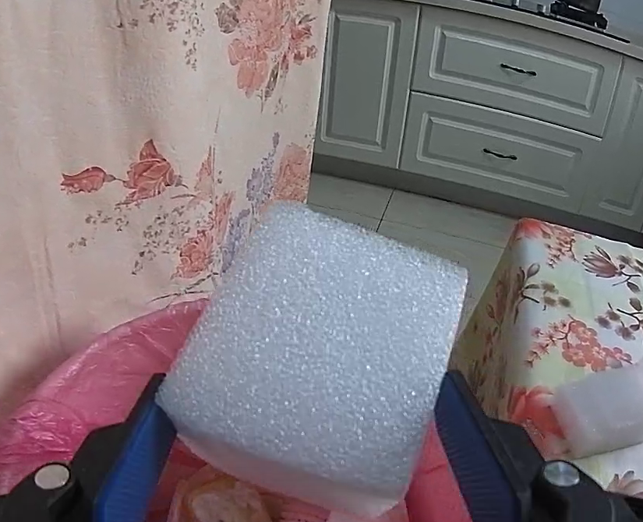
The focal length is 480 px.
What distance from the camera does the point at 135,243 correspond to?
324 millimetres

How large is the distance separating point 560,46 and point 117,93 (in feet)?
5.230

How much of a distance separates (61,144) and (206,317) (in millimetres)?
187

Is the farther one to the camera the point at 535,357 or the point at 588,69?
the point at 588,69

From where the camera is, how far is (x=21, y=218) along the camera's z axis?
0.729 feet

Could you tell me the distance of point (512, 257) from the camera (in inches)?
20.10

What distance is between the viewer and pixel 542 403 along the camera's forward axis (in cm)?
32.2

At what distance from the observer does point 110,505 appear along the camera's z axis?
70 mm

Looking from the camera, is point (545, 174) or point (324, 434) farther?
point (545, 174)

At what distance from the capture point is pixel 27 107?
0.205 m

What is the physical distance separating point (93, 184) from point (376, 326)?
22.6 cm

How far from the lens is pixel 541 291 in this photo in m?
0.431

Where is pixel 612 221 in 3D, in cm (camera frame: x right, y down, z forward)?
(114.1, -15.4, 163.7)

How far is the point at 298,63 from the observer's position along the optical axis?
0.534 meters

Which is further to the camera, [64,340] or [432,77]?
[432,77]

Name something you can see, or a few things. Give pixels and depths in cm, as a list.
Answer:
- white foam block [318,350]: 11.3 cm
- pink-lined trash bin [30,435]: 19.1 cm

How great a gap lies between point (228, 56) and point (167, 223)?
160mm

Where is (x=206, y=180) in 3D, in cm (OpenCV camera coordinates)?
(-9.2, -6.5, 37.4)
